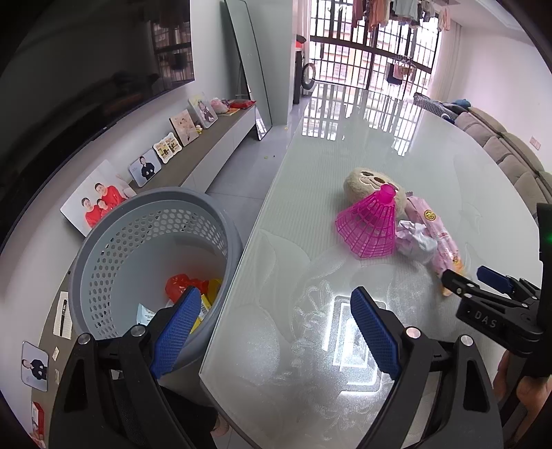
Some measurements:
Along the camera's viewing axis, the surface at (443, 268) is 0.164 meters out.
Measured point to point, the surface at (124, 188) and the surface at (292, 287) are 0.862 meters apart.
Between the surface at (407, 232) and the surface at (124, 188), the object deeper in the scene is the surface at (124, 188).
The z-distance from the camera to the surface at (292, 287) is 0.179 meters.
